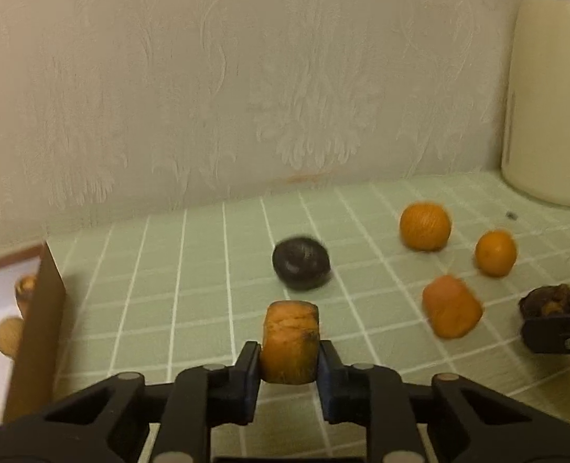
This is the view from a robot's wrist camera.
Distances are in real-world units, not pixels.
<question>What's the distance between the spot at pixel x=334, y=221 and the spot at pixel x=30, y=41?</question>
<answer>Just about 36.5 cm.</answer>
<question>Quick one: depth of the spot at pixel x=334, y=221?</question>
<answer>Its depth is about 34.5 cm.</answer>
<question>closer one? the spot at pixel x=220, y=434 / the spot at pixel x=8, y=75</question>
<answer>Going with the spot at pixel x=220, y=434.</answer>
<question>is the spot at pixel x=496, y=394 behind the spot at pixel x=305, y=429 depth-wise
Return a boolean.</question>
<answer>False</answer>
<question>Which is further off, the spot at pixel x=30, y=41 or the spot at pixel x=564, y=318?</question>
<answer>The spot at pixel x=30, y=41 lies farther out.</answer>
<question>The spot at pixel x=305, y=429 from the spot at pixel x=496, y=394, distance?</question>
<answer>It's about 11.0 cm.</answer>
